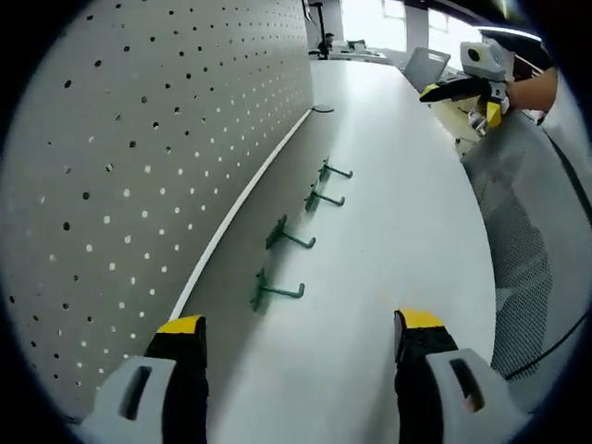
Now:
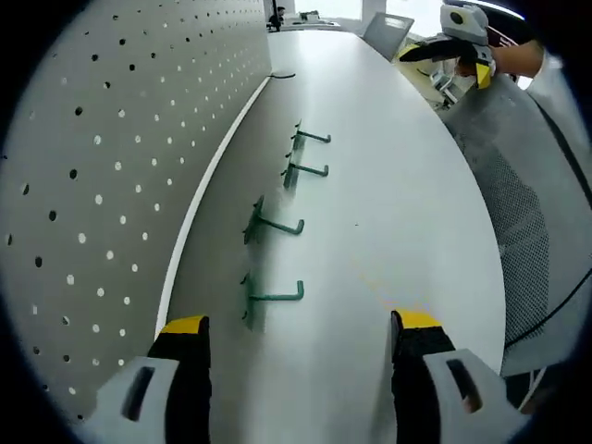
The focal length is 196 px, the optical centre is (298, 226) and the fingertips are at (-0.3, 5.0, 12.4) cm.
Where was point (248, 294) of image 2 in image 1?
[260, 285]
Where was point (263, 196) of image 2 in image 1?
[286, 215]
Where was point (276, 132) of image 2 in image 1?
[306, 165]
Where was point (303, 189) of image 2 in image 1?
[321, 214]
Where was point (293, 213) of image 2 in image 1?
[309, 232]
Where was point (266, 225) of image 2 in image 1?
[286, 237]
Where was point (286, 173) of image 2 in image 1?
[308, 199]
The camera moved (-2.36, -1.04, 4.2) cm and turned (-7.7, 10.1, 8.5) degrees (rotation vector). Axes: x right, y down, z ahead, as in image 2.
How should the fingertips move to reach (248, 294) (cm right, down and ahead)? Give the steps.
Match in image 1: (260, 285)
Lens distortion: small
Corrected for the turn = (260, 285) rotated by (7.7, -10.1, -8.5) degrees = (232, 267)
Shift in y = 267 − 294 = -27 px
Pixels from centre = 267 − 226 = 41 px
Depth = (focal length × move down − pixels from centre × move ahead) / shift = (196 × (-1.04) − 41 × 4.2) / (-27) = (-203.84 − 172.2) / (-27) = -376.04 / (-27) = 13.9 cm
Right of the camera ≈ -3.8 cm
Down from the camera ≈ 5.2 cm
Offset = (right, down, depth) − fingertips = (-3.8, 5.2, 13.9) − (-0.3, 5.0, 12.4) = (-3.5, 0.2, 1.5) cm
Between the fingers? maybe
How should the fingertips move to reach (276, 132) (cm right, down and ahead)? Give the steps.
Match in image 1: (306, 165)
Lens distortion: too large to triangulate
Depth by eye ≈ 23.6 cm
Right of the camera ≈ -3.0 cm
Down from the camera ≈ -12.3 cm
Offset = (right, down, depth) − fingertips = (-3.0, -12.3, 23.6) − (-0.3, 5.0, 12.4) = (-2.7, -17.3, 11.2) cm
Between the fingers? no
